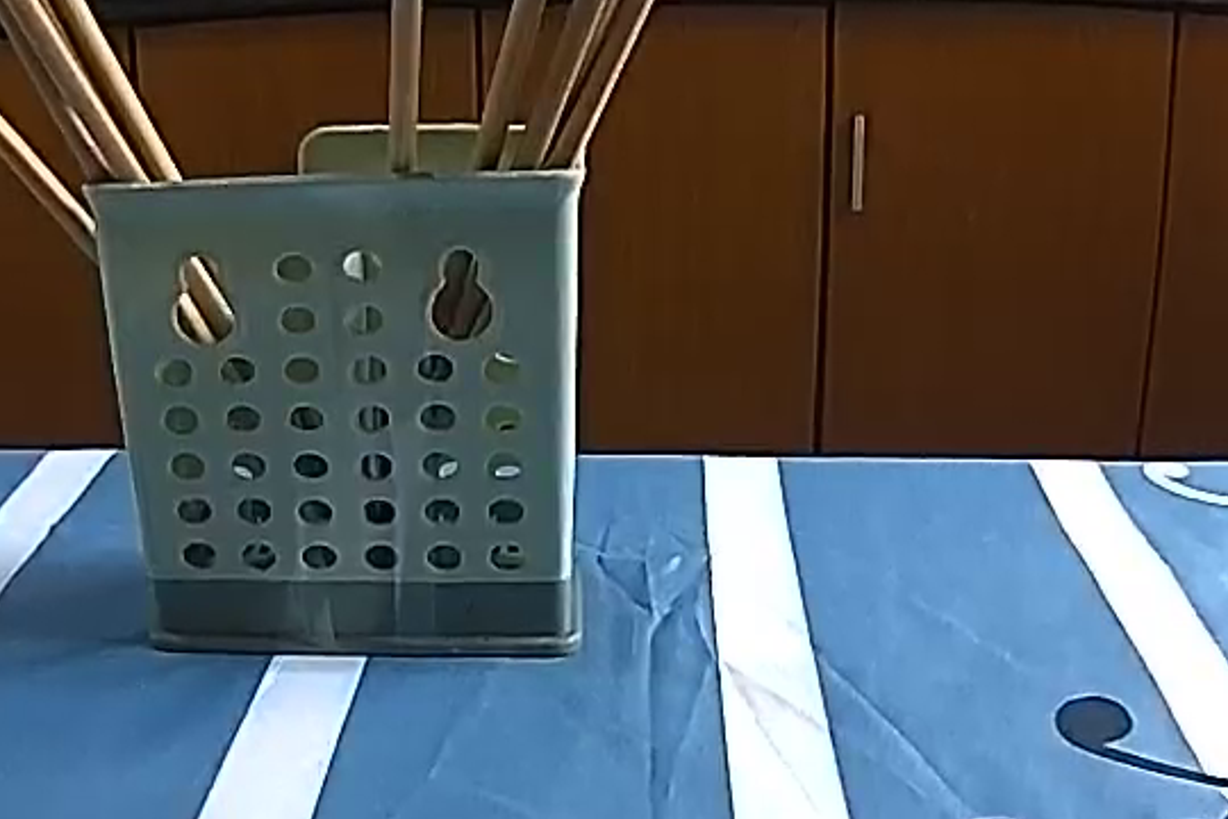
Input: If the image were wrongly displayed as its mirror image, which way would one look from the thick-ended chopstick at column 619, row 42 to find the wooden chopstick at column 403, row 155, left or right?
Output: Right
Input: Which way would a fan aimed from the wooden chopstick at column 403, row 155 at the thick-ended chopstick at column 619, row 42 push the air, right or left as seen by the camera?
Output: Right
